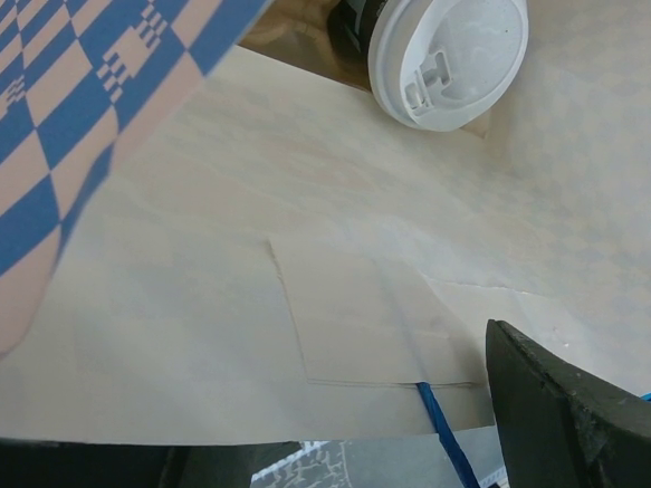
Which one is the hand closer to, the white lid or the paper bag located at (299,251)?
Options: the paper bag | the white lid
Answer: the paper bag
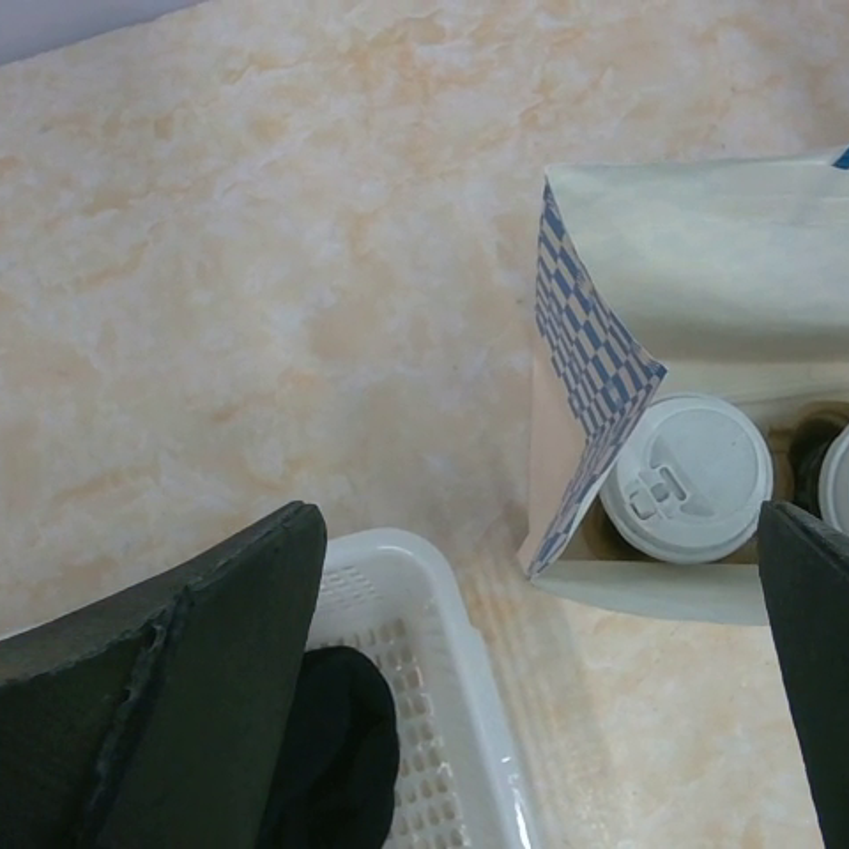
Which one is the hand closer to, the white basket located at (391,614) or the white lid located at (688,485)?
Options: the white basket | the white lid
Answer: the white lid
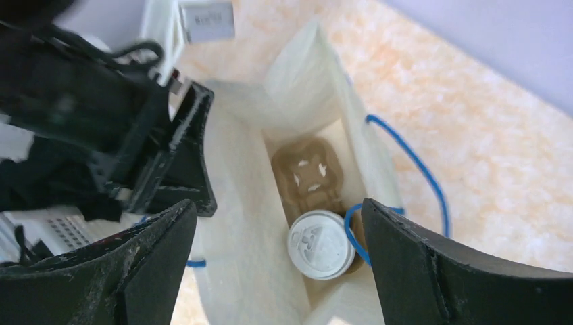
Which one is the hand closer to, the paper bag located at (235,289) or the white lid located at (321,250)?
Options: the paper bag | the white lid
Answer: the paper bag
